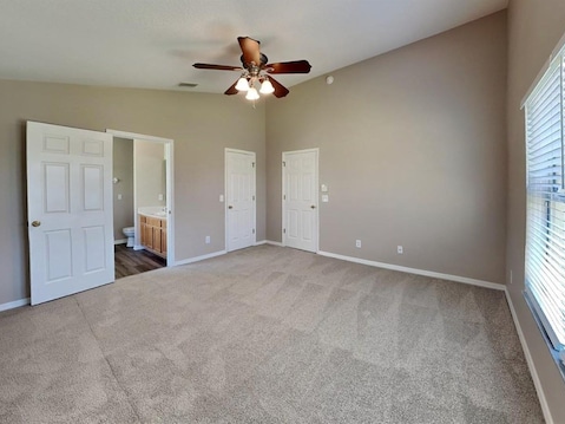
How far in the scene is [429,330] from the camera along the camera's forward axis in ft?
8.27

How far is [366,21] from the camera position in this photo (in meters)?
3.11

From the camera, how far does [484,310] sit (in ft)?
9.50

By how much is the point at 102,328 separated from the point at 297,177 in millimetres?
3944

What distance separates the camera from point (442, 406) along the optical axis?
5.42 ft

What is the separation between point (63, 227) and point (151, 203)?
295 centimetres

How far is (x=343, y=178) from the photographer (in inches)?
188

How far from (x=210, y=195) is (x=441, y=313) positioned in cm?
380

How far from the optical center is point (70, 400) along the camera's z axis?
5.47 ft

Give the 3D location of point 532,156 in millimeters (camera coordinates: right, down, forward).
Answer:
(1911, -425, 2187)

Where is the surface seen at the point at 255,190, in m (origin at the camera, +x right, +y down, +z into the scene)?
(-0.58, -0.45, 5.84)

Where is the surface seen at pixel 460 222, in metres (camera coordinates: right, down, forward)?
(2.32, 0.14, 3.71)

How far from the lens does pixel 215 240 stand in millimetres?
5053

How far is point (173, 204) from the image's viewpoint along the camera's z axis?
4.41 metres

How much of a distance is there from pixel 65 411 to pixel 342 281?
3.00 metres

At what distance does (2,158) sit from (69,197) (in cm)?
68

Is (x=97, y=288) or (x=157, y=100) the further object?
(x=157, y=100)

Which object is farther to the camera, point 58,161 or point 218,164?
point 218,164

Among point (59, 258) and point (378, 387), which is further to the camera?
point (59, 258)

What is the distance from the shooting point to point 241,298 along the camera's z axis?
3.21 m

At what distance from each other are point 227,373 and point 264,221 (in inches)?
168

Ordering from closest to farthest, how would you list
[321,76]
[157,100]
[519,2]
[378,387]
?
[378,387]
[519,2]
[157,100]
[321,76]

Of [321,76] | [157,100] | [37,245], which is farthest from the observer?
[321,76]
